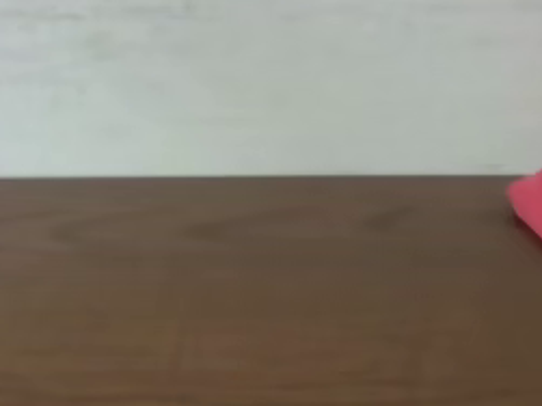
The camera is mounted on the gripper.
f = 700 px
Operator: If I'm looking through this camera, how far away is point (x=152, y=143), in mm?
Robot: 625 mm
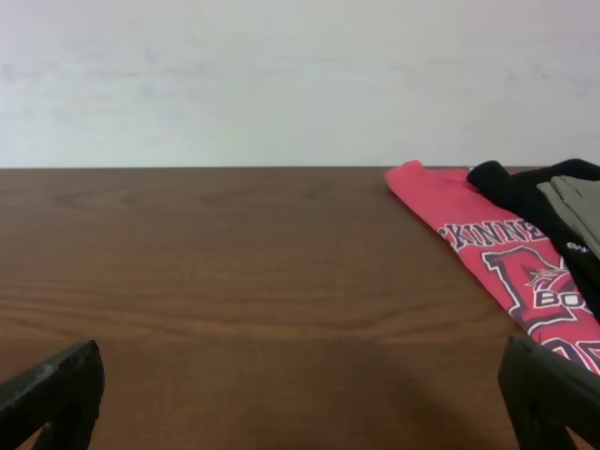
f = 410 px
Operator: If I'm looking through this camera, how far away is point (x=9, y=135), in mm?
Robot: 595 mm
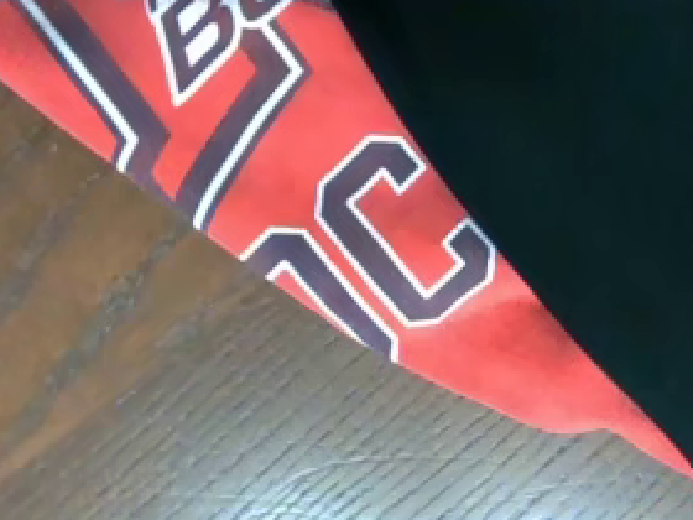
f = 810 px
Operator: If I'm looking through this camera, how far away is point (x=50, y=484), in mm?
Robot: 221 mm
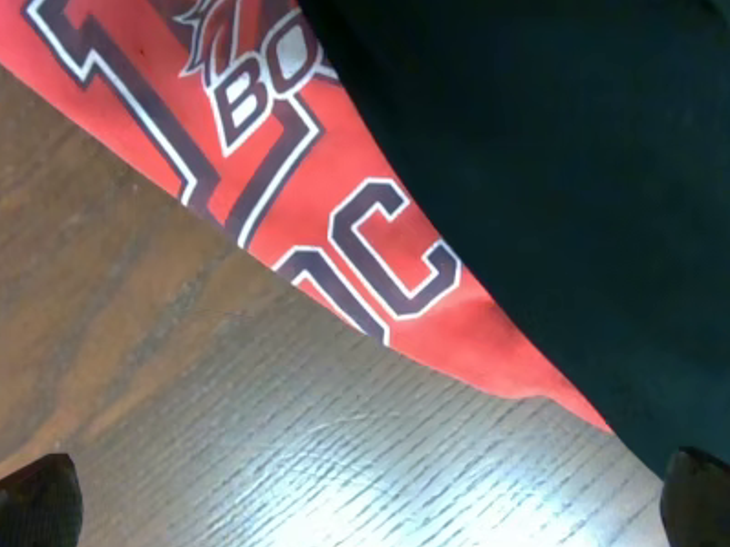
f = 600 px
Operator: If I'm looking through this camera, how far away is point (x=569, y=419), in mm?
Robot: 224 mm
